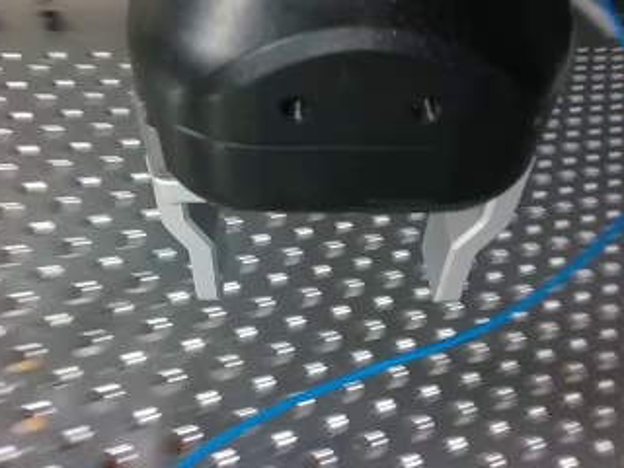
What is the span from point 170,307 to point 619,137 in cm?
30.7

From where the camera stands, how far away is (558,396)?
23.6cm

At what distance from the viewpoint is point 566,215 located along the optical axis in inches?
12.34

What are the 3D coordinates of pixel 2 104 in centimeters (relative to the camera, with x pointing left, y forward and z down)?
(12.9, 24.4, -5.4)

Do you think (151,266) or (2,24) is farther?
(2,24)

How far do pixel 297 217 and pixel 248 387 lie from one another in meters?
0.08

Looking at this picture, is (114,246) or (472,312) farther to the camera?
(472,312)

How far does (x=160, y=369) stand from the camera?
7.54 inches

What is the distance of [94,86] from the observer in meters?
0.27

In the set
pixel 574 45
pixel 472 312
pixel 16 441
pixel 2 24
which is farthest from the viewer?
pixel 574 45

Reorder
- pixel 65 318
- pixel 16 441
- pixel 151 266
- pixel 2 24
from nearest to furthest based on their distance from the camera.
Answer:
pixel 16 441
pixel 65 318
pixel 151 266
pixel 2 24

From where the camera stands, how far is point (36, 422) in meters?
0.17

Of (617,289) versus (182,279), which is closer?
(182,279)

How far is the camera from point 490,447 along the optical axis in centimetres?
21.1

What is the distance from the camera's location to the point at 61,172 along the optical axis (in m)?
0.23

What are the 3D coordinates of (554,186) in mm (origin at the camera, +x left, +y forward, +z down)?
(-130, 327, -25)

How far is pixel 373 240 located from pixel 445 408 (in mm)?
77

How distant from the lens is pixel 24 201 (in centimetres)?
21.7

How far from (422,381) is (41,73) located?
0.685ft

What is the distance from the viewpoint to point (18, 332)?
18.5cm

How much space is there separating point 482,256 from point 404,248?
0.04 meters

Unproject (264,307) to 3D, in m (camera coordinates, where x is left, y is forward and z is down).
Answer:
(0.018, 0.219, 0.027)
